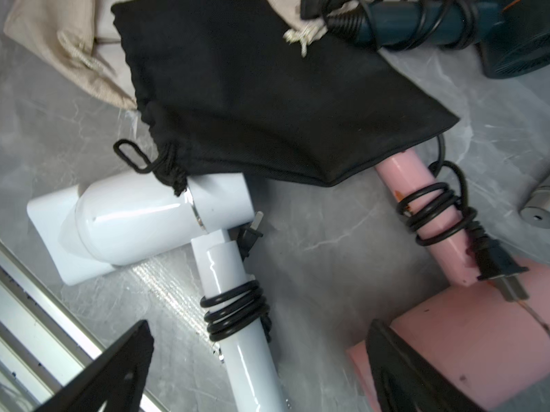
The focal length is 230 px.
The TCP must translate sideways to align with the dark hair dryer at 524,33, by 23.1 centimeters right.
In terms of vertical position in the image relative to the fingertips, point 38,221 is further up.
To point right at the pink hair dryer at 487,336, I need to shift 14.9 centimeters right and 5.4 centimeters down.
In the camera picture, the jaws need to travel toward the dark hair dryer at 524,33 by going up.
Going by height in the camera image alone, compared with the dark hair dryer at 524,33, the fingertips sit lower.
